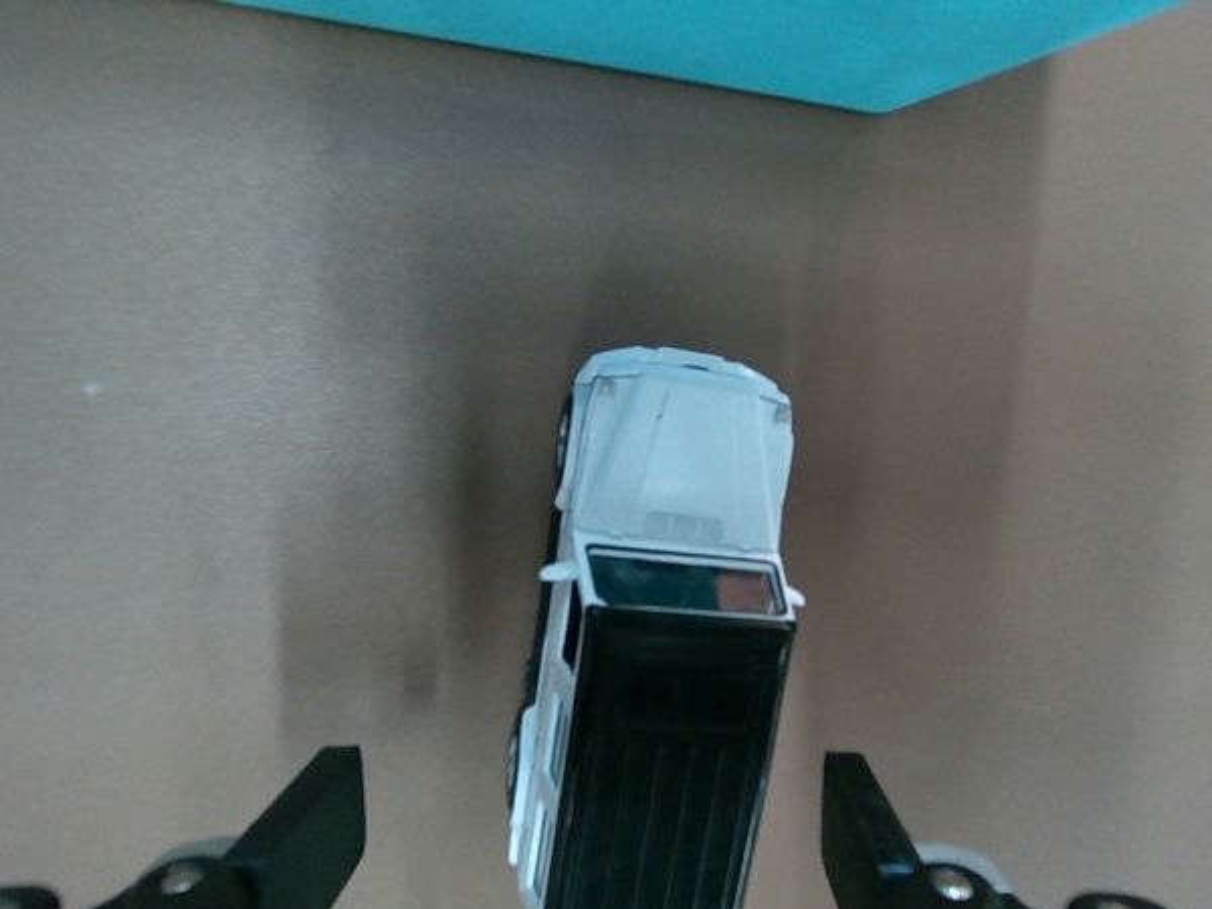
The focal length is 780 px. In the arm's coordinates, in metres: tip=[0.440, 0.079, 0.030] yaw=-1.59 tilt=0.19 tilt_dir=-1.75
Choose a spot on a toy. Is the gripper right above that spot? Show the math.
Toy: pixel (639, 756)
Spot straight below the gripper: (599, 772)
Error right in the image ≈ 0.007 m
Error up in the image ≈ 0.010 m
Image right, in the arm's axes = (cos(yaw), sin(yaw)) = (cos(-1.59), sin(-1.59)) = (-0.019, -1.000)
Image up, in the arm's axes = (-sin(yaw), cos(yaw)) = (1.000, -0.019)
Move = error right * image right + error up * image up = 0.007 * (-0.019, -1.000) + 0.010 * (1.000, -0.019) = (0.010, -0.007) m
New position = tip + move = (0.440, 0.079) + (0.010, -0.007) = (0.450, 0.072) m
Distance to move = sqrt(0.010^2 + (-0.007)^2) = 0.012 m
Lined up (within 0.02 m)? 0.012 < 0.02, so yes
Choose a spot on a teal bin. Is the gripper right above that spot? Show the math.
Teal bin: pixel (859, 55)
Spot straight below the gripper: (599, 772)
Error right in the image ≈ 0.055 m
Error up in the image ≈ 0.145 m
Image right, in the arm's axes = (cos(yaw), sin(yaw)) = (cos(-1.59), sin(-1.59)) = (-0.019, -1.000)
Image up, in the arm's axes = (-sin(yaw), cos(yaw)) = (1.000, -0.019)
Move = error right * image right + error up * image up = 0.055 * (-0.019, -1.000) + 0.145 * (1.000, -0.019) = (0.144, -0.058) m
New position = tip + move = (0.440, 0.079) + (0.144, -0.058) = (0.584, 0.021) m
Distance to move = sqrt(0.144^2 + (-0.058)^2) = 0.155 m
Lined up (within 0.02 m)? 0.155 >= 0.02, so no
